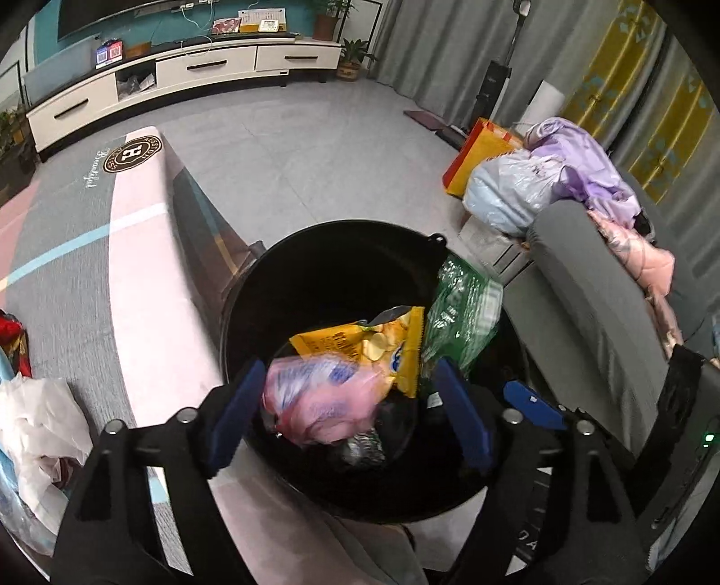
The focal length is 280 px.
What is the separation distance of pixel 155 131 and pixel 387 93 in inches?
83.03

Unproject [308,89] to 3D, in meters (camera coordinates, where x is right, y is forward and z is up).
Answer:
(-0.265, 1.475, 1.322)

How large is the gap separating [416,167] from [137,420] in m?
1.284

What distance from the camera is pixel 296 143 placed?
1046 millimetres

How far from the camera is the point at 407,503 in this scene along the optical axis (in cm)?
13.5

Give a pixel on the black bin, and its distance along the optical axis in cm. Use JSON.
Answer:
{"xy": [278, 288], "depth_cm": 20.3}

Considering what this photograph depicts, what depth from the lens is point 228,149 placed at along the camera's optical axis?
3.087 ft

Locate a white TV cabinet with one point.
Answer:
[179,76]

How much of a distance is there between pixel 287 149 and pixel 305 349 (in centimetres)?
97.8

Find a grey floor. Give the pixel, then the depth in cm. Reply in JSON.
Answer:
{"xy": [315, 134], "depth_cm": 112.5}

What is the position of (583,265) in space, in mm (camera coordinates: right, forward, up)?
(463, 394, 45)

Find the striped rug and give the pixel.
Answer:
(67, 215)

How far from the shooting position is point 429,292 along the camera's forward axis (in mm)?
265

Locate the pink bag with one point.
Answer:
(324, 400)

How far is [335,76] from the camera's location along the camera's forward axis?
170.8 cm

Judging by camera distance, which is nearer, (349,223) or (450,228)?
(349,223)

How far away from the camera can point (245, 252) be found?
56.4 centimetres

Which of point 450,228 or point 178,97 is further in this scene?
point 178,97

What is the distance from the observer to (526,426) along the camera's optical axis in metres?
0.065

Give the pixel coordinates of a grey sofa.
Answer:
(597, 292)

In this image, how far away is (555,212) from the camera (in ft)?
1.596

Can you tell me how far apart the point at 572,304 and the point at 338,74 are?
2.185 meters

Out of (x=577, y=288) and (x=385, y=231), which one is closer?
(x=385, y=231)
